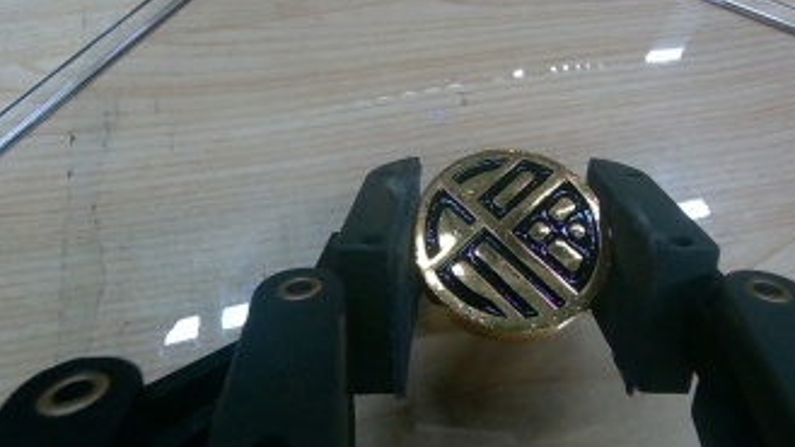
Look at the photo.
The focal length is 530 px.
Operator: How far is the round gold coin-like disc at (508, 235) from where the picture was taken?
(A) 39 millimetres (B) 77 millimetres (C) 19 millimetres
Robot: B
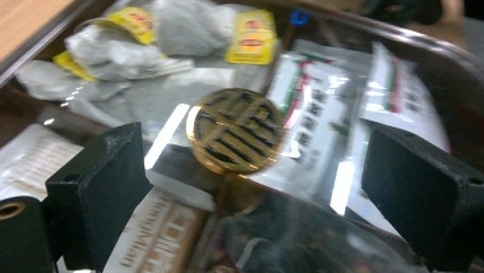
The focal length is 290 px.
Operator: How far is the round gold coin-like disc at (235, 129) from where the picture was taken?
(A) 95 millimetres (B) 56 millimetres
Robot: A
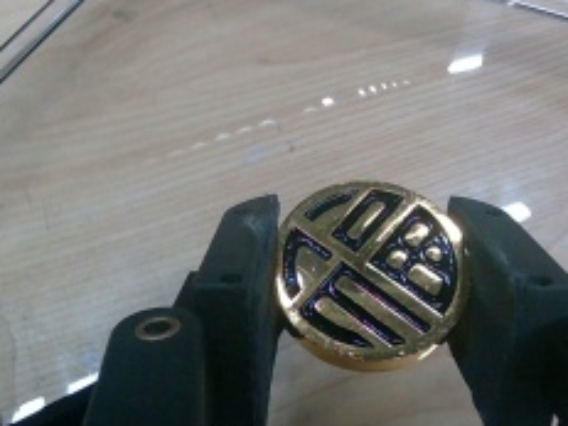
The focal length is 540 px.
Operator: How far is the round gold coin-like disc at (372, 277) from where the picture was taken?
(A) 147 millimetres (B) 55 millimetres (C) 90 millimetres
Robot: C
